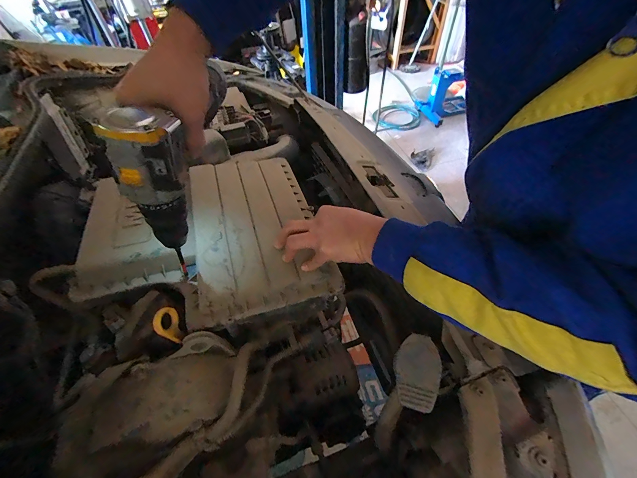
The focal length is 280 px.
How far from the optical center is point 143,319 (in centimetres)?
35.3

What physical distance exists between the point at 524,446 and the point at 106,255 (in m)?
0.550

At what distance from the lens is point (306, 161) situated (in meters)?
0.933

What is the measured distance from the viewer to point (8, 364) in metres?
0.507

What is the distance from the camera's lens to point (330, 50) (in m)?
1.557

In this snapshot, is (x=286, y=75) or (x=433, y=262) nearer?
(x=433, y=262)

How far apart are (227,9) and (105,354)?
45.3cm

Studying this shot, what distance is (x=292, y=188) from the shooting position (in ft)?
1.788

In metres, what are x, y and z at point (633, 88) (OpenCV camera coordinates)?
(0.141, -0.067, 0.126)

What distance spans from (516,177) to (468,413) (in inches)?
10.73

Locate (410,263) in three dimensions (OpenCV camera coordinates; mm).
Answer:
(93, 25, 286)

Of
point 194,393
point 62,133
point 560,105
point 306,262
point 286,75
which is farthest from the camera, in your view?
point 286,75

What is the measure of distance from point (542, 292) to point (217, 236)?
38.0cm

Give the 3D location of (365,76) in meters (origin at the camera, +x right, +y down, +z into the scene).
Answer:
(0.296, -1.034, 1.792)

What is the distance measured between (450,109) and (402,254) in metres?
2.692

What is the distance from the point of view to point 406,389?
360 millimetres

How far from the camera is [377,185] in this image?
61.6 centimetres

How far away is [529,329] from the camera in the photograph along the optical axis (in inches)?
8.42

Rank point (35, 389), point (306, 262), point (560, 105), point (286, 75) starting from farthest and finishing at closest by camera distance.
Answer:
point (286, 75) → point (35, 389) → point (306, 262) → point (560, 105)

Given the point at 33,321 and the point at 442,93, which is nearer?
the point at 33,321

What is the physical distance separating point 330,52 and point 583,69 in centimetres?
171.8

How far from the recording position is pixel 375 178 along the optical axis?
2.101 feet

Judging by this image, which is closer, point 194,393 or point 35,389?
point 194,393
